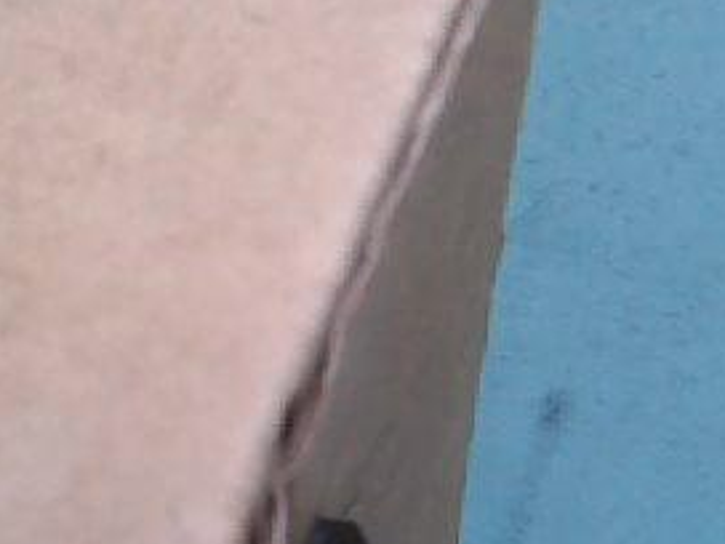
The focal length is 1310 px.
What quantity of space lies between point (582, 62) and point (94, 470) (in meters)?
0.268

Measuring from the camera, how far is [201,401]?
83mm

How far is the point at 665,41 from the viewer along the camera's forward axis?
1.091 feet

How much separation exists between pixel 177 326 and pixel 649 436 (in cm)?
21.1

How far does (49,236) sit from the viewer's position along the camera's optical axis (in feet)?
0.296

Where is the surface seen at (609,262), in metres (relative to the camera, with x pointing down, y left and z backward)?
(-0.002, -0.055, -0.303)

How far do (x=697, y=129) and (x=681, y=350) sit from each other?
2.29 inches

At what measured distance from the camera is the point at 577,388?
0.946 feet

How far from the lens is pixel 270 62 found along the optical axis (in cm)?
10.1

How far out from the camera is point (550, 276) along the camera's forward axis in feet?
0.990

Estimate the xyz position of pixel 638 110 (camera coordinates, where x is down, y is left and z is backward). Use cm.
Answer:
(-3.8, -6.5, -32.3)

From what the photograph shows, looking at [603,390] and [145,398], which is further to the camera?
[603,390]

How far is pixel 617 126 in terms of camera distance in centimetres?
32.1

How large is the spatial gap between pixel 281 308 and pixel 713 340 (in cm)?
22.1

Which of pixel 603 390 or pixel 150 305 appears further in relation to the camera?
pixel 603 390

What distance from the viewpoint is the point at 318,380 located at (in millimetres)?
90

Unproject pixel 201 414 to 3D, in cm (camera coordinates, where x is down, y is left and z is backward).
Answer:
(0.9, 1.0, -8.3)

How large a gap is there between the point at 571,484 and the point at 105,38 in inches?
7.77

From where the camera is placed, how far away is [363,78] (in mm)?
101

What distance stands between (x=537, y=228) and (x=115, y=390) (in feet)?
0.762
